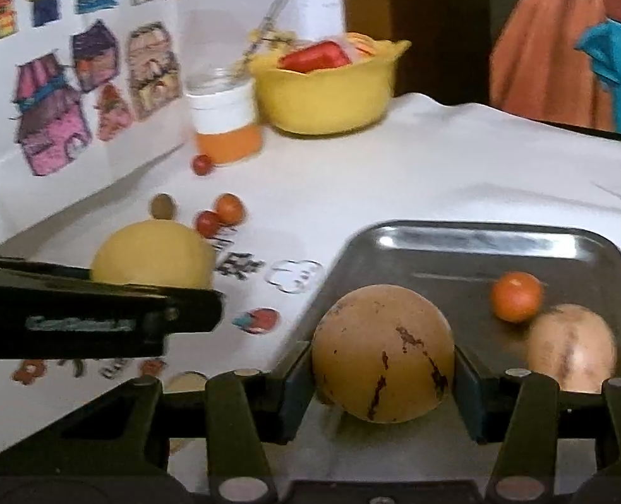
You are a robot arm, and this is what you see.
> How far does point (x=517, y=451) lie from the point of view of this shot, in millimeters? No need to be exact. Number only.
62
> How far back from the speckled tan fruit at (x=382, y=352) is the small orange fruit at (x=517, y=295) along the optical axis, in millimeters? No need to be exact. Number only.
138
> depth from camera for point (x=134, y=314)
(Unit: millimeters) No need to be exact. Number only.
137
> The paler fruit at (x=572, y=348) is how far from the camera, in millimeters? No need to be exact. Number only.
197
